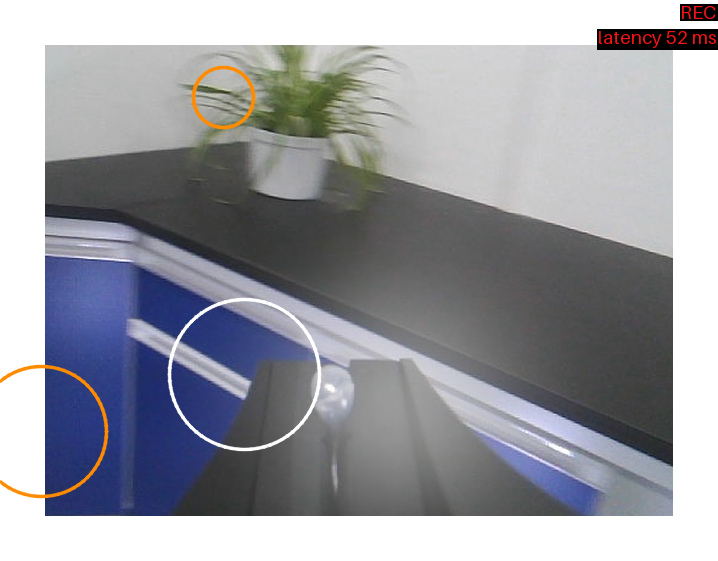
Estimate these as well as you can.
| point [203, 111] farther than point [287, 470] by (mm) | 1337 |
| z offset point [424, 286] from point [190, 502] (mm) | 815 |
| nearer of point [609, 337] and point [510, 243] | point [609, 337] |
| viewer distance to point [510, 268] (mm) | 1014 |
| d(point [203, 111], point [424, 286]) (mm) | 824 |
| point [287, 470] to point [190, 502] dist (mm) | 14 |
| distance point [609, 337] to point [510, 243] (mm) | 339 |
